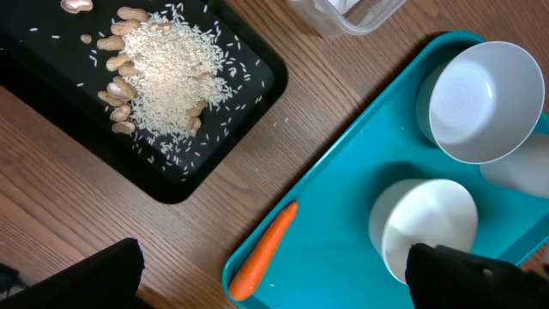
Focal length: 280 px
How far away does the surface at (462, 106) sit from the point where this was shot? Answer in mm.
Somewhere near 316 mm.
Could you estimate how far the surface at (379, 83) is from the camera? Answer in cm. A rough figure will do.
Roughly 31 cm.
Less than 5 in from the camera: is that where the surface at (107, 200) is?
No
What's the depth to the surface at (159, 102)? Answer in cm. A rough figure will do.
It's roughly 29 cm from the lens.
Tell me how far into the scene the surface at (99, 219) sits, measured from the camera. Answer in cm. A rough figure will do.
It's 32 cm away.
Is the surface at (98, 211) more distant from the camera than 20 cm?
Yes
